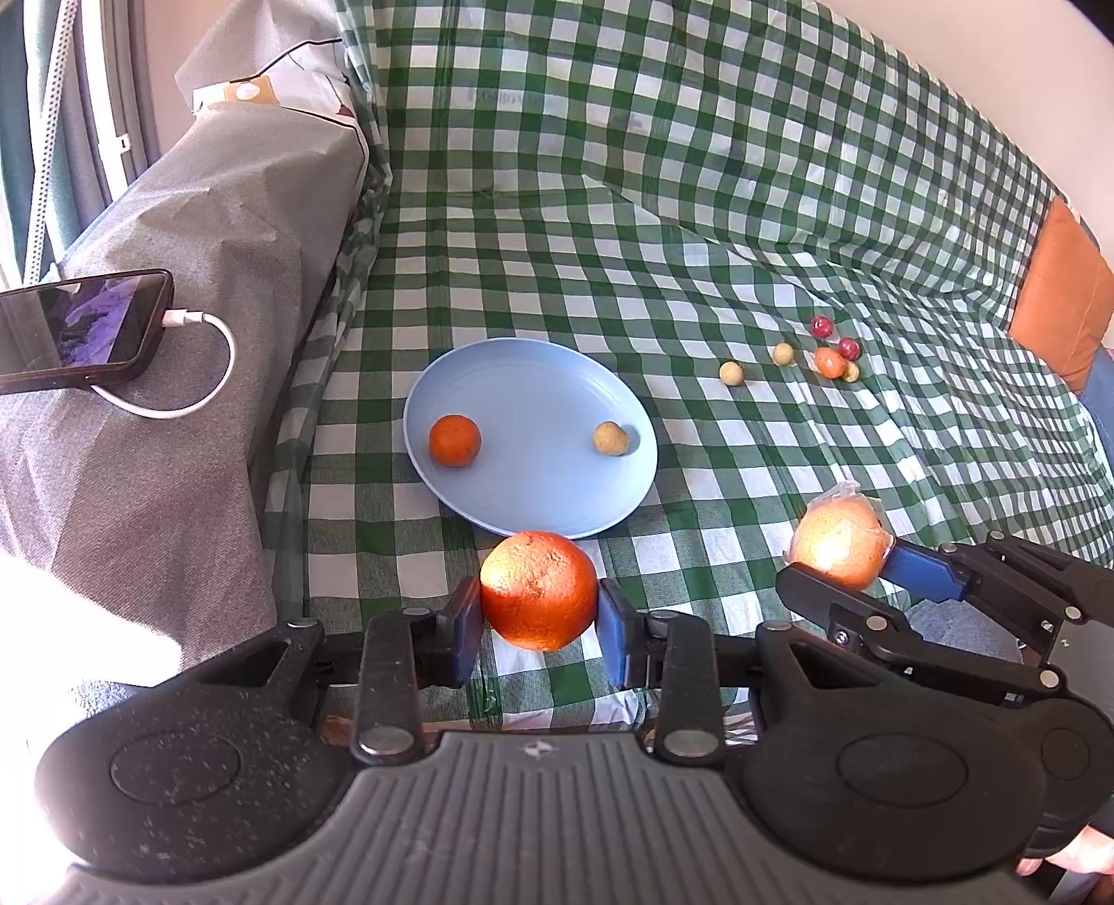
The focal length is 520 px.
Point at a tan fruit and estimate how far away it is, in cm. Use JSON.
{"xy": [611, 439], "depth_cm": 40.6}
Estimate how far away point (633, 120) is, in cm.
58.4
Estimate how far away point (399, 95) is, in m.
0.517
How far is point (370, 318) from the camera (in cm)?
46.7
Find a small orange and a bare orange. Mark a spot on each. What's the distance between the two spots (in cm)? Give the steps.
Small orange: at (454, 439), depth ≈ 36.6 cm
Bare orange: at (538, 589), depth ≈ 13.9 cm
Gap across the image ≈ 8.0 cm
Depth gap = 36.6 − 13.9 = 22.7 cm
Straight-line distance = √(gap across the image² + depth gap²) = √(8.0² + 22.7²) = 24.1 cm
